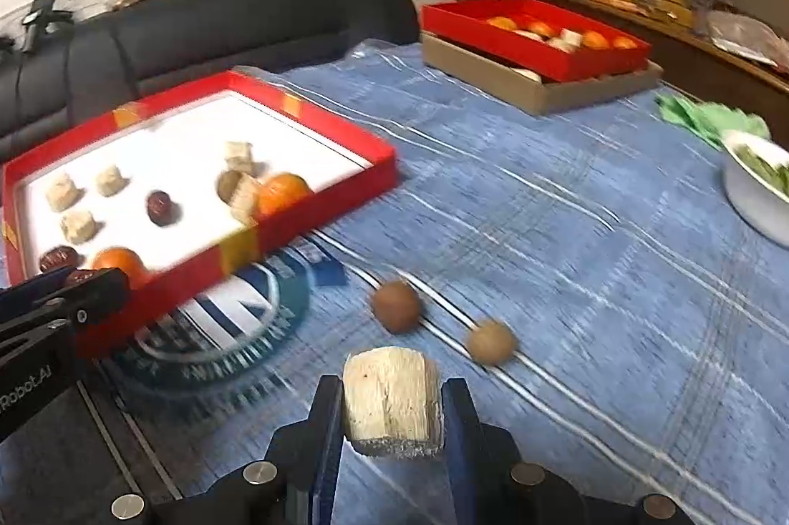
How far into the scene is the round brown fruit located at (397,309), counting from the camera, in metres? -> About 0.202 m
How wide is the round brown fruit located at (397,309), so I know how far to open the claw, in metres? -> About 0.022 m
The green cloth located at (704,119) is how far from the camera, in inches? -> About 16.2 in
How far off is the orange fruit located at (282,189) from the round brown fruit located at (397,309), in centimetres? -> About 10.7 cm
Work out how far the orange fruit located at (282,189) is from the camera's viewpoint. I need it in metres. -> About 0.250 m
